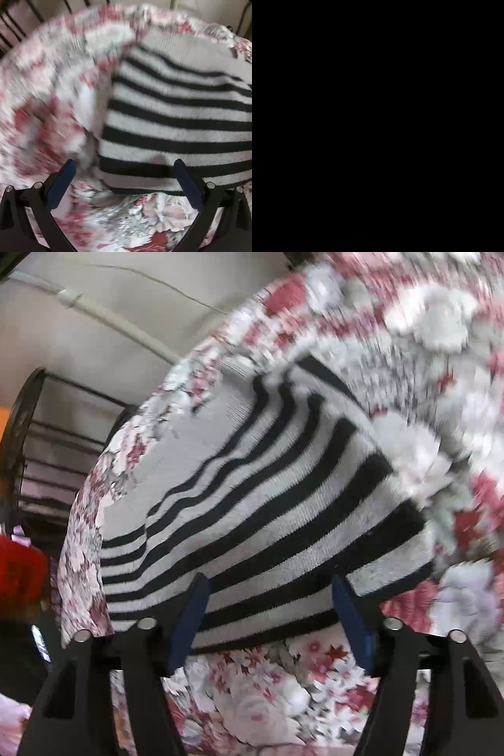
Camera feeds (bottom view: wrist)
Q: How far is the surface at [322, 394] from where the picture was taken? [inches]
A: 6.3 in, roughly.
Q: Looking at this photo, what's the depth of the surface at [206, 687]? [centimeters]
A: I'd estimate 19.2 cm.
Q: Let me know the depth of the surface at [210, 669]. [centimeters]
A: Its depth is about 19.4 cm.
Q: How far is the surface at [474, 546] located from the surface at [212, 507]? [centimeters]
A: approx 20.4 cm
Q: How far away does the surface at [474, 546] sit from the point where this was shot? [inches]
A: 3.5 in from the camera.
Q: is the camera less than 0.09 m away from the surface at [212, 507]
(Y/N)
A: N.
